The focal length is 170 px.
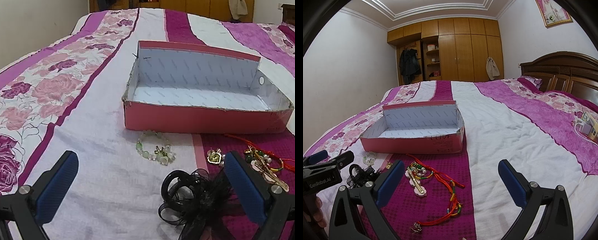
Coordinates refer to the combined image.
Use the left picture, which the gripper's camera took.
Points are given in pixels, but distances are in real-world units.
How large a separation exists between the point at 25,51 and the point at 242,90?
2.00 m

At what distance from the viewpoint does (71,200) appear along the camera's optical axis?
0.15m

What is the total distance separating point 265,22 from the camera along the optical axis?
1.75m

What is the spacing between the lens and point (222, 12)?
210.6cm

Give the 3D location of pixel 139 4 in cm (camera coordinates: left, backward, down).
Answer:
(13.3, -240.9, -194.3)

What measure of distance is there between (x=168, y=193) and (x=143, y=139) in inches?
3.78

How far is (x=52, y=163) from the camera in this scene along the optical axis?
17.8cm

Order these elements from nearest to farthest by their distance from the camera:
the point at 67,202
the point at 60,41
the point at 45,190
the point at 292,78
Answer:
the point at 45,190
the point at 67,202
the point at 292,78
the point at 60,41

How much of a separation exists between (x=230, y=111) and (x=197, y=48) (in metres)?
0.17

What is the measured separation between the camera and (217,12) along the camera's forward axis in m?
2.12

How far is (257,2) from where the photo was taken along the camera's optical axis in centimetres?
181.6

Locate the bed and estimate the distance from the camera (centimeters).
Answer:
[124, 206], 14.9 centimeters

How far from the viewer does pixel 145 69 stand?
1.128ft

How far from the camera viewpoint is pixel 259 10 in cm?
181.1

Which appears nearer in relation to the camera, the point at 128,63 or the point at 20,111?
the point at 20,111

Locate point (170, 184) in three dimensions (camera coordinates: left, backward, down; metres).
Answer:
(-0.023, -0.160, 0.064)

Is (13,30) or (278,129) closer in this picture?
(278,129)

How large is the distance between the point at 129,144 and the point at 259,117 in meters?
0.18
